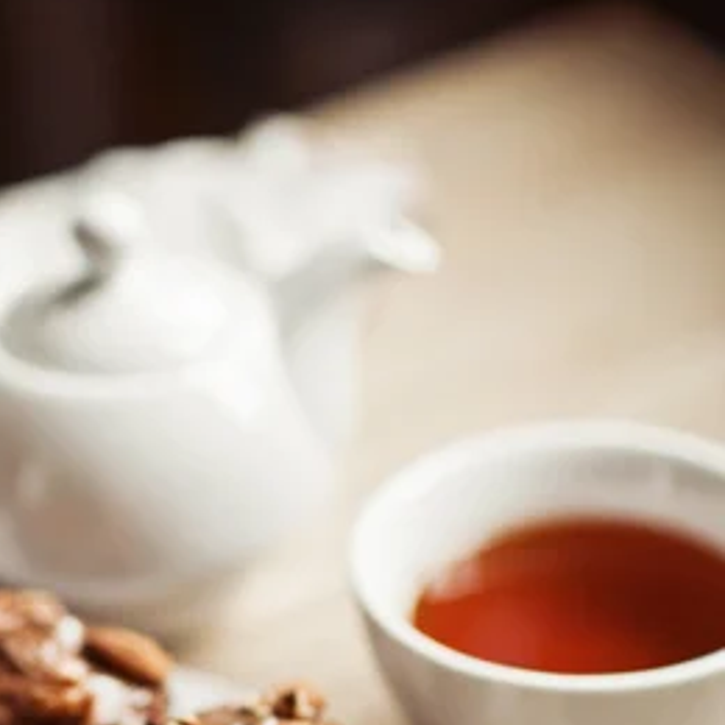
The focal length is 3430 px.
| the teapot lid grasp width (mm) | 63 |
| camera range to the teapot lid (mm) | 949 |
